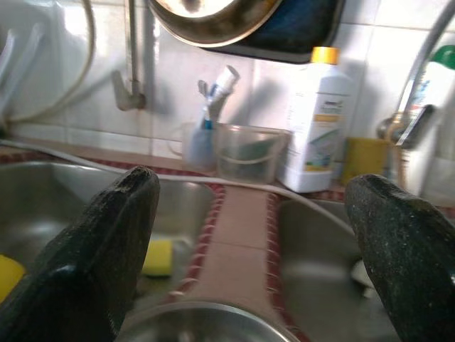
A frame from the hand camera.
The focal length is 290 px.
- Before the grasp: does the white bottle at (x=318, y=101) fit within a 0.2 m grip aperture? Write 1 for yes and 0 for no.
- 1
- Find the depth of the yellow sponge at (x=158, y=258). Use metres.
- Looks like 0.489 m.
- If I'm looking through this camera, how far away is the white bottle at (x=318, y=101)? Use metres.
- Maybe 0.428 m.
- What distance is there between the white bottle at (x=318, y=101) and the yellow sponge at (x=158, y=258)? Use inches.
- My estimate is 14.3 in.
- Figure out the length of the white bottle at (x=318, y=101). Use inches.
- I make the white bottle at (x=318, y=101) about 8.9 in.
